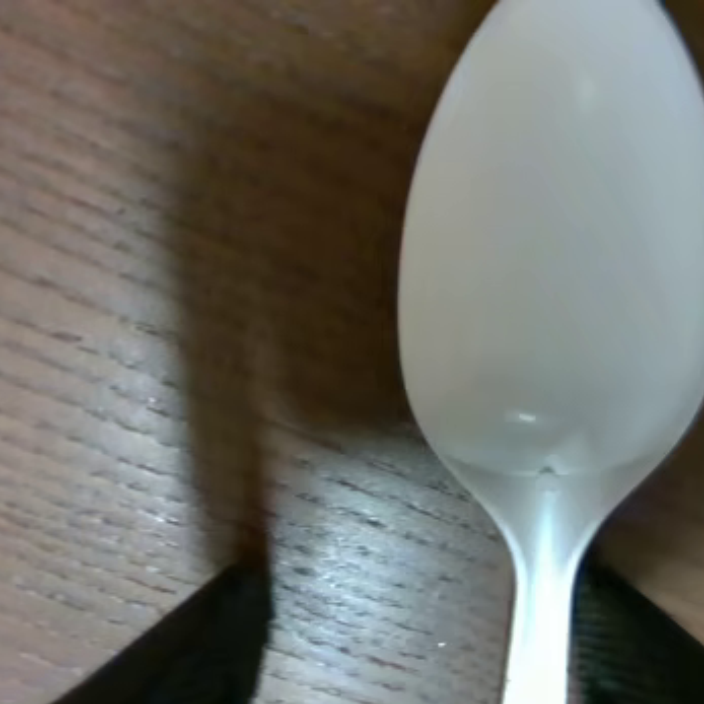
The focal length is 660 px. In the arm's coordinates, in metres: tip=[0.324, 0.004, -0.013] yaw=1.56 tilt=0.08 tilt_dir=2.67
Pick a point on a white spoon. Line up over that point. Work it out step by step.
White spoon: pixel (565, 244)
Where the gripper would land: (404, 592)
Error right in the picture ~ 0.016 m
Error up in the picture ~ 0.053 m
Picture right, in the arm's axes = (cos(yaw), sin(yaw)) = (cos(1.56), sin(1.56)) = (0.011, 1.000)
Picture up, in the arm's axes = (-sin(yaw), cos(yaw)) = (-1.000, 0.011)
Move = error right * picture right + error up * picture up = 0.016 * (0.011, 1.000) + 0.053 * (-1.000, 0.011) = (-0.053, 0.017) m
Target = tip + move = (0.324, 0.004) + (-0.053, 0.017) = (0.271, 0.021) m
Distance to move = sqrt((-0.053)**2 + 0.017**2) = 0.056 m
Lined up before the move (within 0.02 m)? 0.056 >= 0.02, so no
